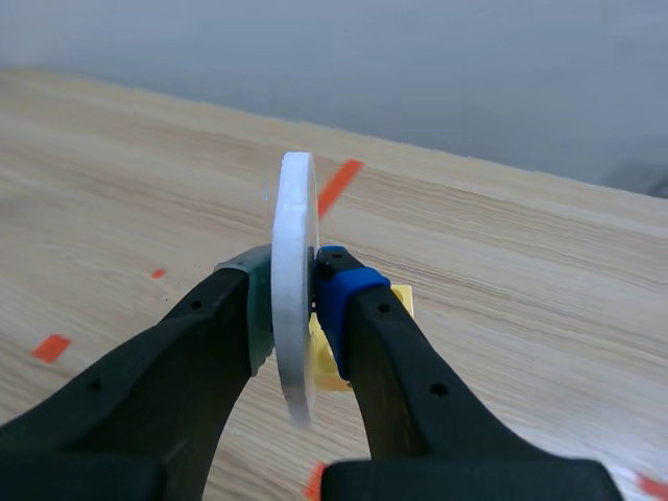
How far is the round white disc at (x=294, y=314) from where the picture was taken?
91 millimeters

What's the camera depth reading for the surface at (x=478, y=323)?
306 millimeters

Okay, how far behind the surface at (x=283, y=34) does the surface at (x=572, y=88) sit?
242 millimeters

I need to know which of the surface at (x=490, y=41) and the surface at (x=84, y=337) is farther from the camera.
the surface at (x=490, y=41)

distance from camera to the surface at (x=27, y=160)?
467 millimeters

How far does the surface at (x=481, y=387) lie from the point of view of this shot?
268 millimeters

